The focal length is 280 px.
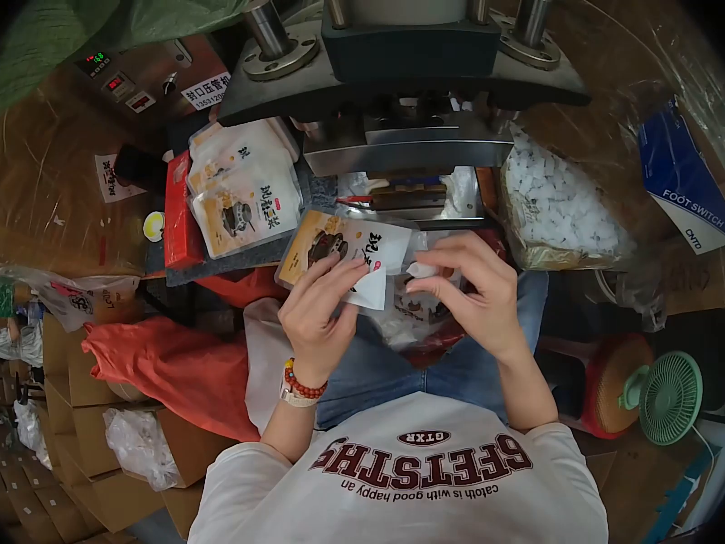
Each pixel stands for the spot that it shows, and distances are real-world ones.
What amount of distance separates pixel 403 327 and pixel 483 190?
1.004ft

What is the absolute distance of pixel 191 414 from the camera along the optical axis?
0.501m

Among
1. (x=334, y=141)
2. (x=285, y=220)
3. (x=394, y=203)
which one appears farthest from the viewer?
(x=285, y=220)

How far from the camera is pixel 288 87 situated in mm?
139

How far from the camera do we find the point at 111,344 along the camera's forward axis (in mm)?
354

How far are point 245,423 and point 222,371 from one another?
0.190 m

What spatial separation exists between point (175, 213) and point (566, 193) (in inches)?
25.32

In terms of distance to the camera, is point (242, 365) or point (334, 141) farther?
point (242, 365)

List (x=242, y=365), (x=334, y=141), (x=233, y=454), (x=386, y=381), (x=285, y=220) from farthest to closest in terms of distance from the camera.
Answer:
1. (x=242, y=365)
2. (x=386, y=381)
3. (x=285, y=220)
4. (x=233, y=454)
5. (x=334, y=141)

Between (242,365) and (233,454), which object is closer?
(233,454)

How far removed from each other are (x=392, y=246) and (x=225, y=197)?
1.059ft

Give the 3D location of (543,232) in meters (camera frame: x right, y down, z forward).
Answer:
(0.257, -0.057, 0.333)

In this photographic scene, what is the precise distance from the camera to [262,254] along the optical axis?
0.421m

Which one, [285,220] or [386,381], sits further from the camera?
[386,381]

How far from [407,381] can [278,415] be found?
259 mm

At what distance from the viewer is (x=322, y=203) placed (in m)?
0.422

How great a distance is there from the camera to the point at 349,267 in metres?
0.272

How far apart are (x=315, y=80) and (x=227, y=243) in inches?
13.92

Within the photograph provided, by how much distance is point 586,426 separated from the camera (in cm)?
52.2

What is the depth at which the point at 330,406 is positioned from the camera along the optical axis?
1.584 ft

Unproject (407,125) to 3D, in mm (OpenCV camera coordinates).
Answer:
(40, -126, 215)

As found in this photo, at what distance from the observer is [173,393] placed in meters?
0.449

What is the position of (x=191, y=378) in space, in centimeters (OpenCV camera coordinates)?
(-40.4, 25.0, 53.7)
